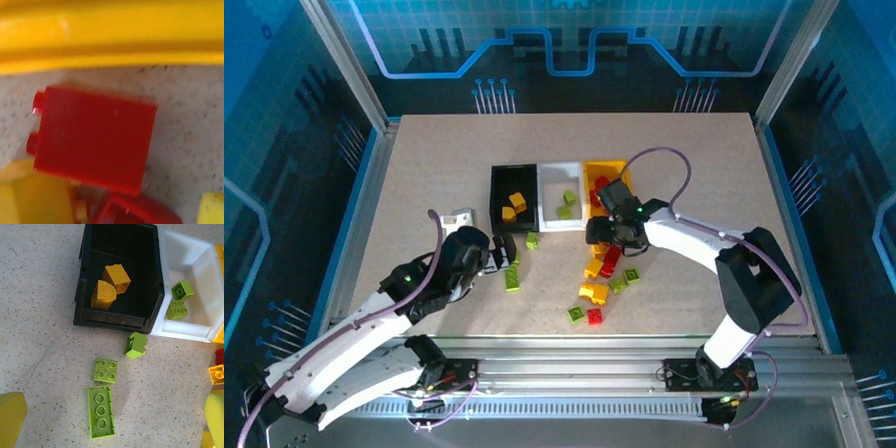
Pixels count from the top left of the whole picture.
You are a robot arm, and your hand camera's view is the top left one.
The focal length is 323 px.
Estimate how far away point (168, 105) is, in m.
0.135
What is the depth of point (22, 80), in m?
0.147
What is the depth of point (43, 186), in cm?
12.3
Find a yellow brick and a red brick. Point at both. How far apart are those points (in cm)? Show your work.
Yellow brick: at (29, 212), depth ≈ 12.0 cm
Red brick: at (92, 138), depth ≈ 11.0 cm
Offset in the image plane ≈ 3.7 cm
Depth offset = 12.0 − 11.0 = 1.0 cm
Distance = √(offset in the image plane² + depth offset²) = √(3.7² + 1.0²) = 3.8 cm
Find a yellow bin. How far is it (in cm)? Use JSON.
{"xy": [115, 26], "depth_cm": 10.0}
